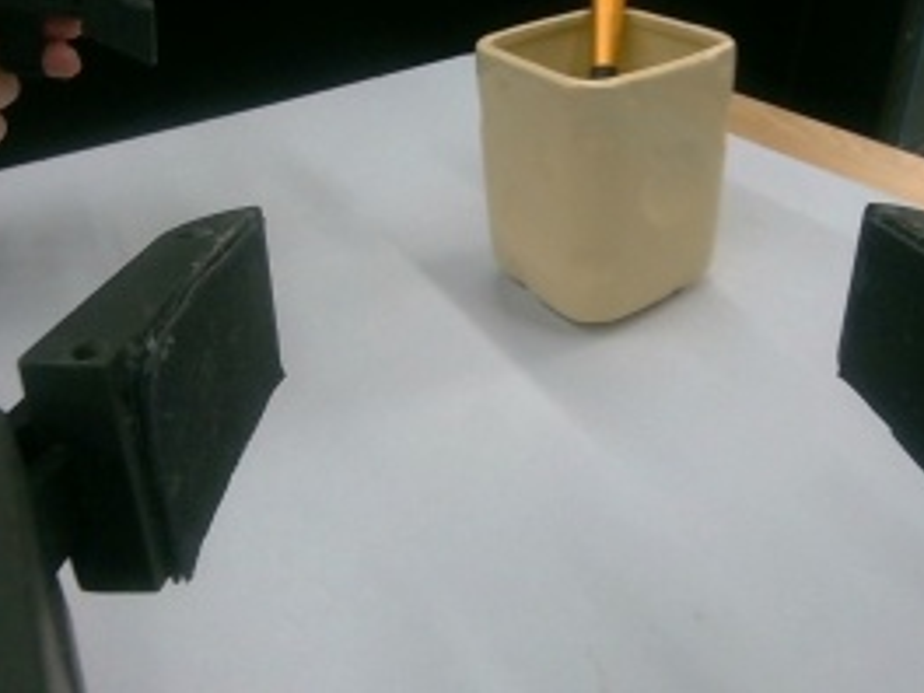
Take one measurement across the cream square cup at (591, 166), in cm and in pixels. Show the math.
Real size: about 9.9 cm
Edge pixels: (484, 166), (722, 166)
Size in the image = 722 - 484 = 238 px
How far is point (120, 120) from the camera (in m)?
0.666
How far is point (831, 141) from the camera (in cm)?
52.4
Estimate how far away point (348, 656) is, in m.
0.210
